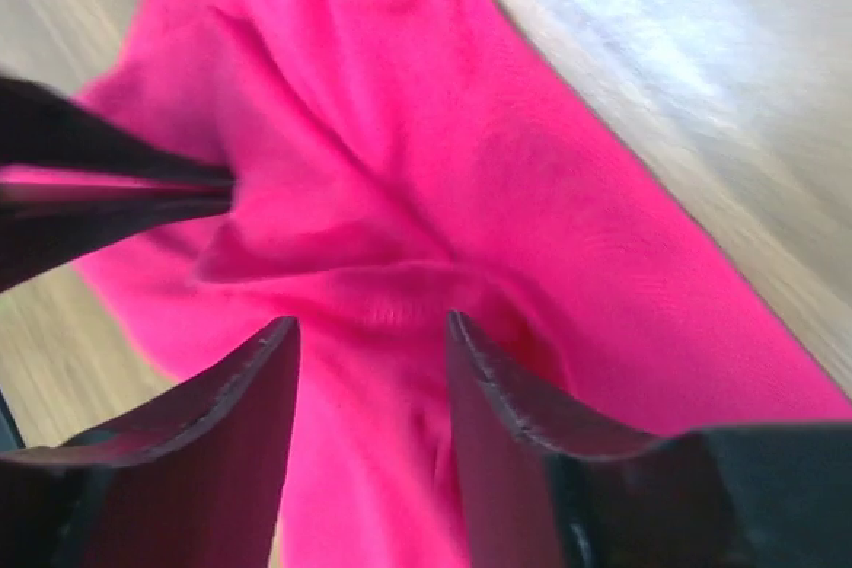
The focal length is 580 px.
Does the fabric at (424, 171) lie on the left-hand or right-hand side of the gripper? right
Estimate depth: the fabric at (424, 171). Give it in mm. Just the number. 172
